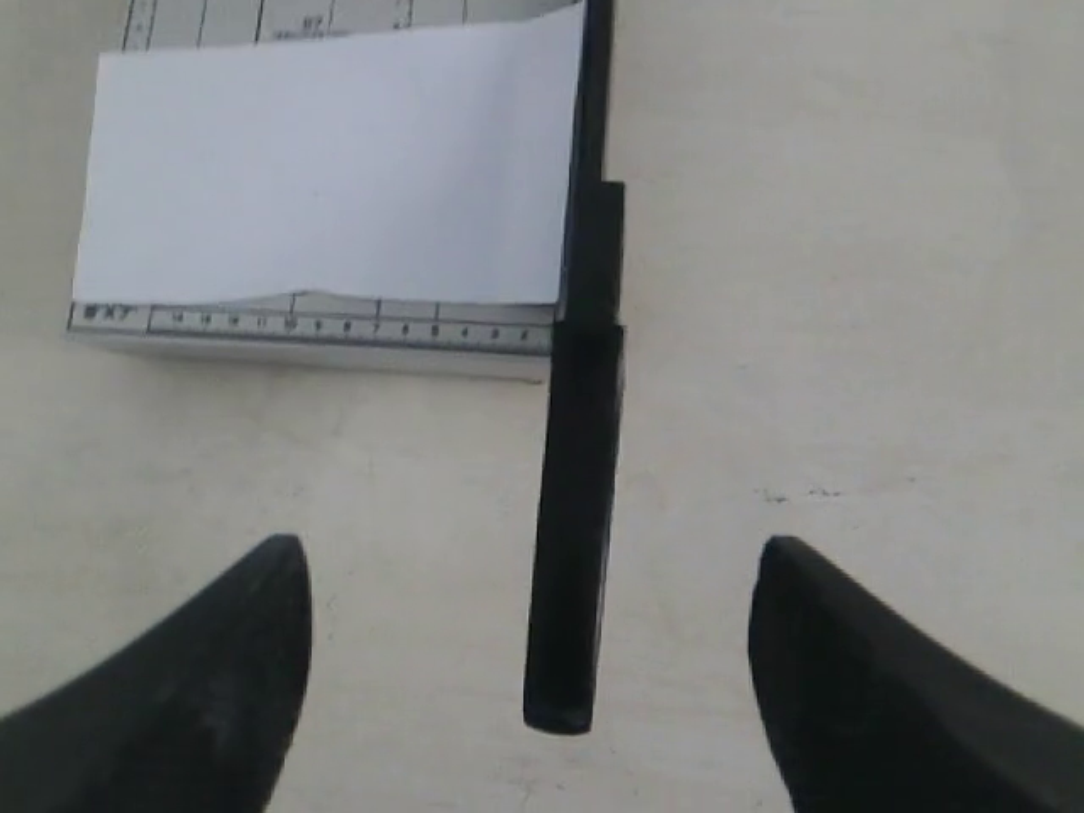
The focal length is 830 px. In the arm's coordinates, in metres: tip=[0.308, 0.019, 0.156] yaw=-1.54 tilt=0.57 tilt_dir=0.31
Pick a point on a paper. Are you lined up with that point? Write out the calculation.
Paper: at (370, 165)
Going straight down, the gripper lands at: (611, 563)
Gap right in the image ≈ -0.080 m
Gap up in the image ≈ 0.135 m
Image right, in the arm's axes = (cos(yaw), sin(yaw)) = (cos(-1.54), sin(-1.54)) = (0.031, -1.000)
Image up, in the arm's axes = (-sin(yaw), cos(yaw)) = (1.000, 0.031)
Move = gap right · image right + gap up · image up = -0.080 · (0.031, -1.000) + 0.135 · (1.000, 0.031) = (0.133, 0.084) m
Goal = tip + move = (0.308, 0.019) + (0.133, 0.084) = (0.441, 0.103) m
Distance to move = √(0.133² + 0.084²) = 0.157 m
Lined up (within 0.02 m)? 0.157 ≥ 0.02, so no
